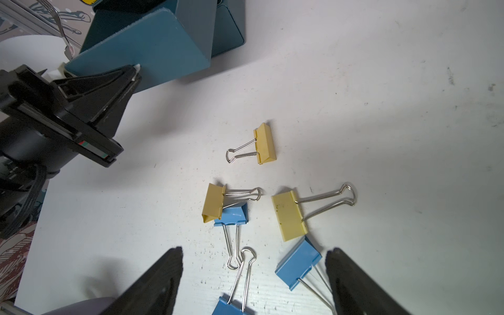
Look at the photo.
Q1. To line the hand up with the blue clip at (303, 257), how far left or right, and how far up or down? Use centimeters. No need to be exact. Write numbers in words.
A1. Right six centimetres, then down ten centimetres

Q2. Current distance from fingertips to the yellow clip at (263, 138)? Use centimeters. No need to be exact. Write numbers in words.
A2. Eighteen centimetres

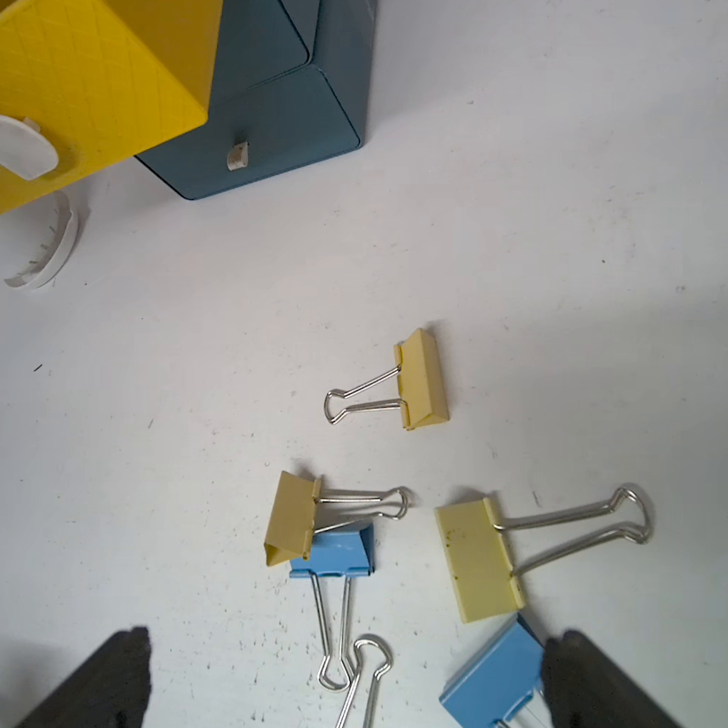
Q3. To line the hand up with the blue clip at (494, 686), how far left or right, and how far up or down? Use centimeters. No need to be exact. Write numbers in words.
A3. Right seven centimetres, then down thirteen centimetres

Q4. Current distance from fingertips to the yellow clip at (423, 404)? Use centimeters. No need to be exact. Write numbers in words.
A4. Nineteen centimetres

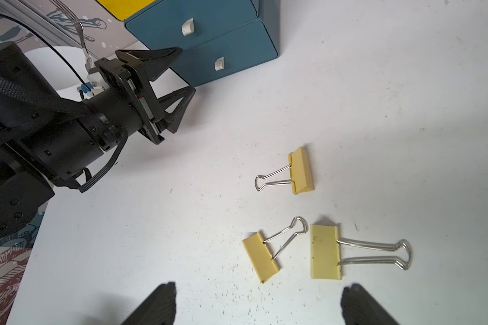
Q5. To line the hand up with the bottom drawer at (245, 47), how far left or right, and how far up or down? Use centimeters. No need to be exact. Write numbers in words.
A5. Left two centimetres, then up eight centimetres

Q6. Current distance from fingertips to the yellow clip at (300, 180)? Use centimeters. No need to be exact. Write numbers in words.
A6. Twenty centimetres

